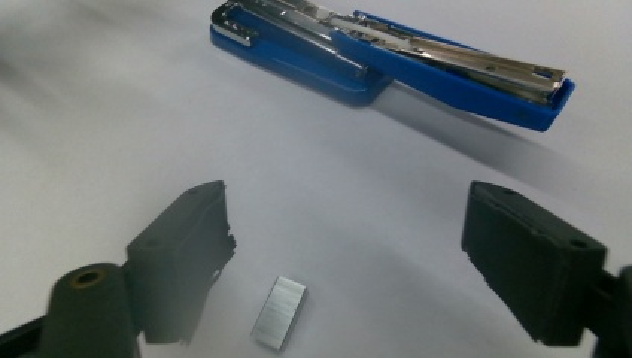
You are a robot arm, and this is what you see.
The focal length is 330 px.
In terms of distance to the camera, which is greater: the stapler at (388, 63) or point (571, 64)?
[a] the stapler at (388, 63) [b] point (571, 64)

b

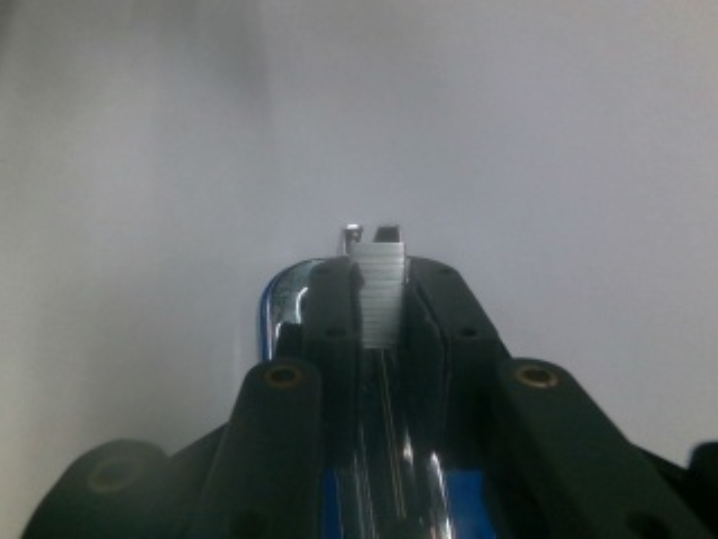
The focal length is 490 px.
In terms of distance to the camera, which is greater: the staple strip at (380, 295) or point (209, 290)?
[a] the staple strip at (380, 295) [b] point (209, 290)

b

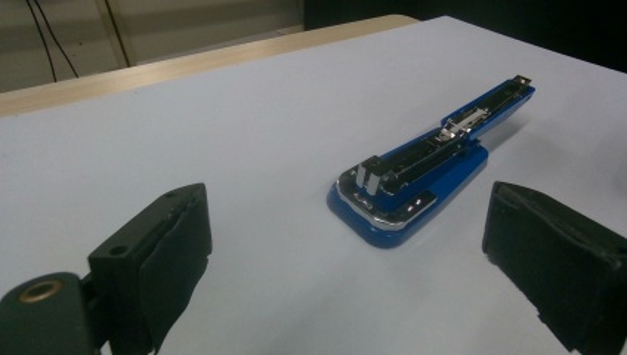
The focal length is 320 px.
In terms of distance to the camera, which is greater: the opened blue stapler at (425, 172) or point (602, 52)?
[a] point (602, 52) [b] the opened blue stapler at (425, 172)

a

